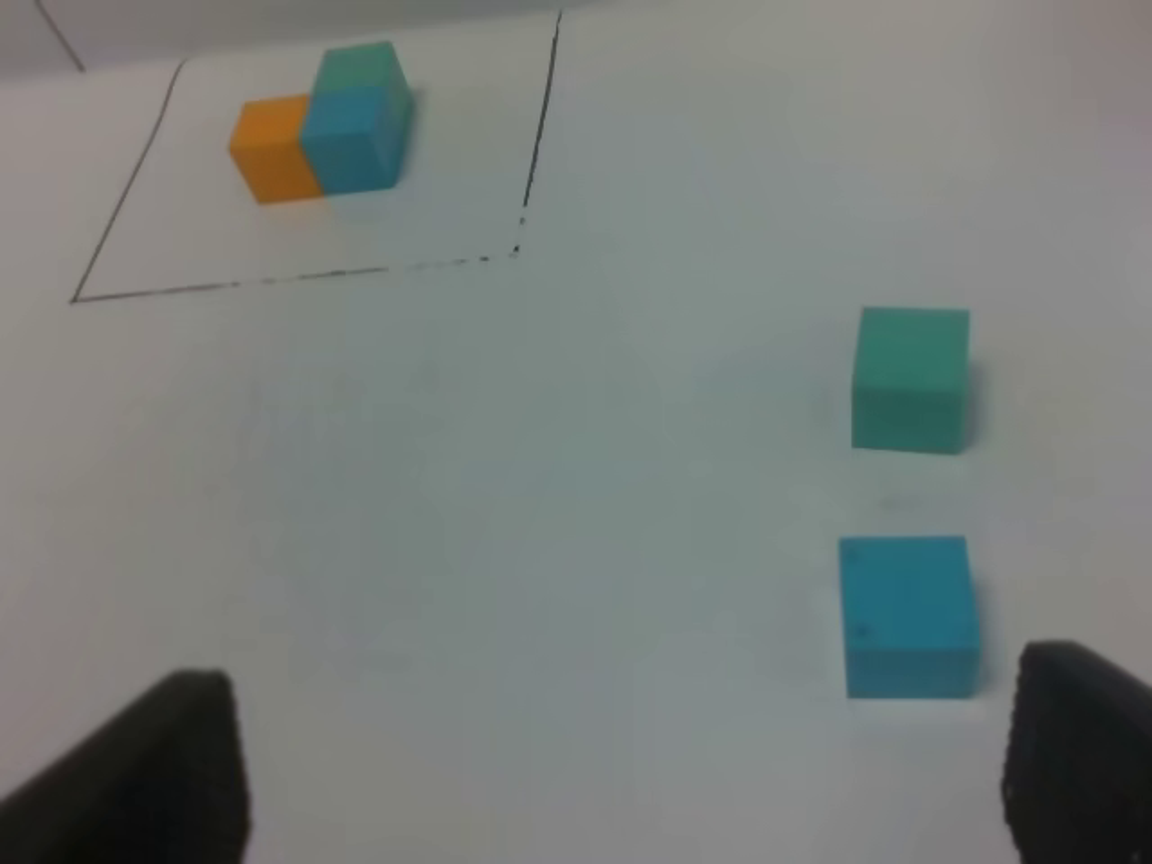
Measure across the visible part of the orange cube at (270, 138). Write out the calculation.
Physical size: about 5.2 cm
Opposite edges: (265, 99), (280, 201)
Apparent size = sqrt((280 - 265)^2 + (201 - 99)^2) = 103 px
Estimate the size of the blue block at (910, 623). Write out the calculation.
Physical size: about 5.0 cm
Opposite edges: (908, 539), (912, 697)
Apparent size = sqrt((912 - 908)^2 + (697 - 539)^2) = 158 px
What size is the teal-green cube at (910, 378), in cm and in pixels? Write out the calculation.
Physical size: about 5.2 cm
Opposite edges: (908, 450), (912, 309)
Apparent size = sqrt((912 - 908)^2 + (450 - 309)^2) = 141 px
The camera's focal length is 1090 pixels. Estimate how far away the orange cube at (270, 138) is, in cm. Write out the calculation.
Depth = focal length * physical size / apparent size = 1090 * 5.2 / 103 = 55.0 cm
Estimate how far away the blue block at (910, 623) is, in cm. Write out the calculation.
Depth = focal length * physical size / apparent size = 1090 * 5.0 / 158 = 34.5 cm
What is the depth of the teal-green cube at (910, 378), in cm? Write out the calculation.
Depth = focal length * physical size / apparent size = 1090 * 5.2 / 141 = 40.2 cm
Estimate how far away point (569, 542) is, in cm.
41.5
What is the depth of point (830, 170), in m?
0.52
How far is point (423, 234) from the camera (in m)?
0.55
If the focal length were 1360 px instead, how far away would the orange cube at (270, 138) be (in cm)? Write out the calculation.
Depth = focal length * physical size / apparent size = 1360 * 5.2 / 103 = 68.7 cm
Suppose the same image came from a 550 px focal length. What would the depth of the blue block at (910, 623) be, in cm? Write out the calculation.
Depth = focal length * physical size / apparent size = 550 * 5.0 / 158 = 17.4 cm
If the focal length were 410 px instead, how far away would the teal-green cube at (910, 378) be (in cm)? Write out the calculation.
Depth = focal length * physical size / apparent size = 410 * 5.2 / 141 = 15.1 cm
